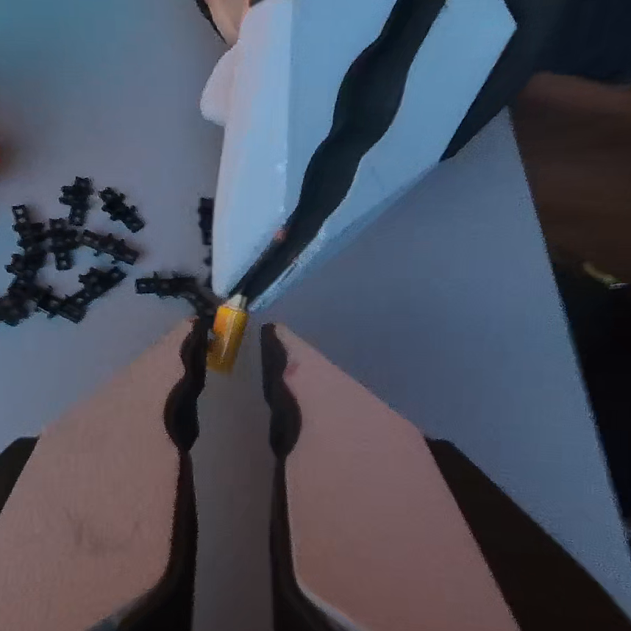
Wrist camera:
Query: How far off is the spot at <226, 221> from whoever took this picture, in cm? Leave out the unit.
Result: 14.1
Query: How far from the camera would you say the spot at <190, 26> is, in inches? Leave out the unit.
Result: 11.0
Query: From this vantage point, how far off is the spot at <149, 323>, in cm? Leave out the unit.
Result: 19.8
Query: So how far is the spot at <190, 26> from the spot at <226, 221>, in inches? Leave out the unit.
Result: 7.0
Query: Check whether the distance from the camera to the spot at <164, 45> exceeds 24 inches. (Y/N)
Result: N.
